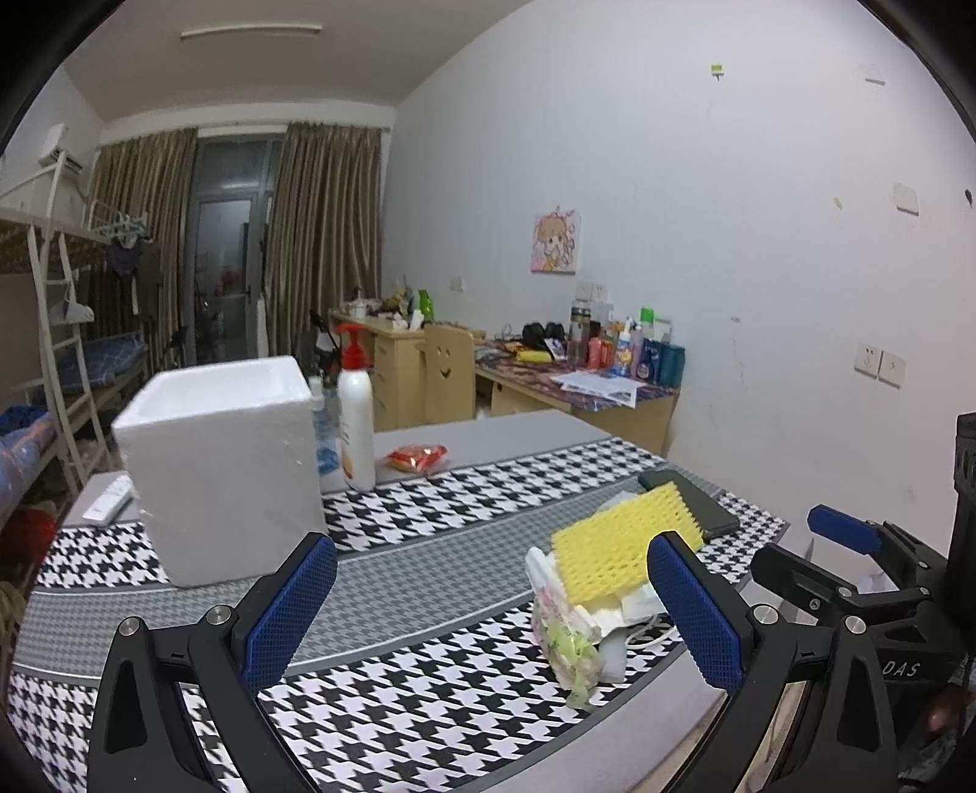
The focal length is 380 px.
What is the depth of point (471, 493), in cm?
46.4
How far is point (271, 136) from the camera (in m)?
2.449
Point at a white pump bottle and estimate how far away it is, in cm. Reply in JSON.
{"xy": [357, 420], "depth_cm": 40.9}
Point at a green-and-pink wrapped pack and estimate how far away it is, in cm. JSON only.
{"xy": [563, 635], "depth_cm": 21.2}
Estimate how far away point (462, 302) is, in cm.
233.8
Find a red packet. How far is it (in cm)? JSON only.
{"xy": [418, 458], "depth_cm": 49.7}
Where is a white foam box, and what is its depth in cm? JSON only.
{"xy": [223, 460], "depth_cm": 23.0}
